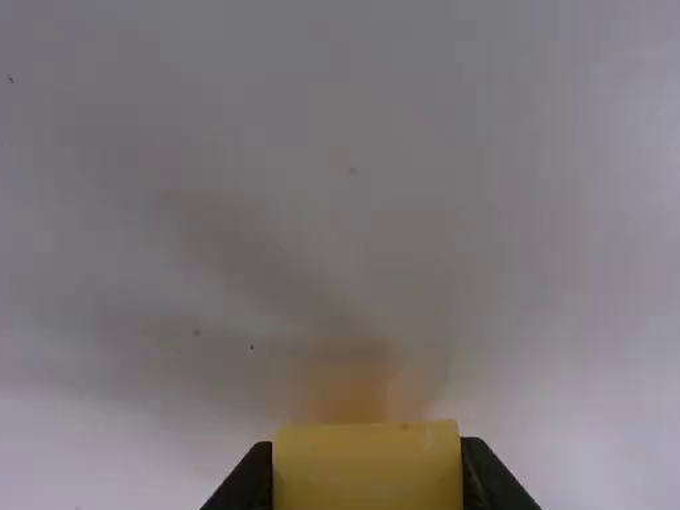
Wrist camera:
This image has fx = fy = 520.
Input: Estimate, in the real 3D scene, the distance from the surface at (x=524, y=213) to the surface at (x=164, y=72). In cm, please. Digits only.
Output: 5.6
Input: Does the surface at (x=589, y=103) sit beyond the 3.8 cm mark from the camera? Yes or no?
Output: yes
Input: If I'm looking through this camera, how far away is the surface at (x=255, y=290)? In cm, please. Digits only.
Output: 8.9
Input: Please give distance of the surface at (x=255, y=290) from the surface at (x=309, y=99). In cm, please. Digits only.
Output: 3.4
Input: Quick check: how far is the surface at (x=479, y=49) from the surface at (x=589, y=103)? In cm, please. Digits only.
Output: 1.8
Input: In this photo, does the surface at (x=479, y=49) lie less than 10 cm from the point the shot was taken from? Yes or no?
Output: yes
Input: Find the depth of the surface at (x=309, y=99). In cm, please. Digits only.
Output: 6.9
